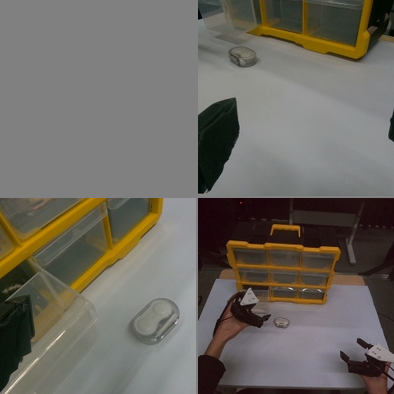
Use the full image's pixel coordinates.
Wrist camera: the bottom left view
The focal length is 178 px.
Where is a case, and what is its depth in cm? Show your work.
Pixel: (154, 320)
Opposite edges: (138, 338), (173, 303)
Size in the image = √((173 − 138)² + (338 − 303)²) = 49 px
True size ≈ 6.4 cm
Distance from the camera = focal length × true size ÷ size in the image = 178 × 6.4 ÷ 49 = 23.2 cm
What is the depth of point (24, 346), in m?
0.077
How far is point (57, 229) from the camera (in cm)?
19.2
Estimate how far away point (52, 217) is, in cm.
18.8
